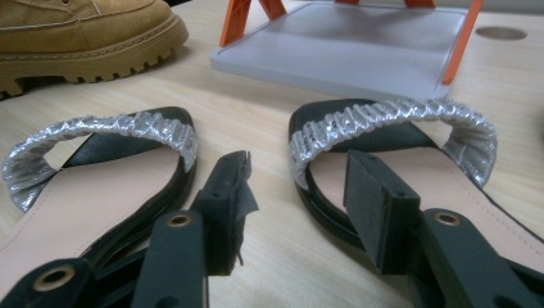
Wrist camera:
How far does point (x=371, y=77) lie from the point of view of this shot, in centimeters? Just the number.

23.5

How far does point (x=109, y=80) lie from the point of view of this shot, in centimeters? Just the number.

30.7

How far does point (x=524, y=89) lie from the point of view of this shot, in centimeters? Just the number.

22.5

